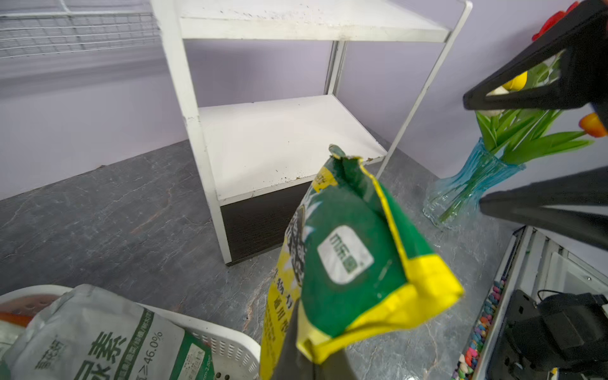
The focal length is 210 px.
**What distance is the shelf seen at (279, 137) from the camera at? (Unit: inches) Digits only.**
13.6

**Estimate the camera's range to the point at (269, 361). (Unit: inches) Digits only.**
3.9

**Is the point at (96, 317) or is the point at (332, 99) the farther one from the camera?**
point at (332, 99)

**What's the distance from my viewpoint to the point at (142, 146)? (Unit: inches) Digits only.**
19.9

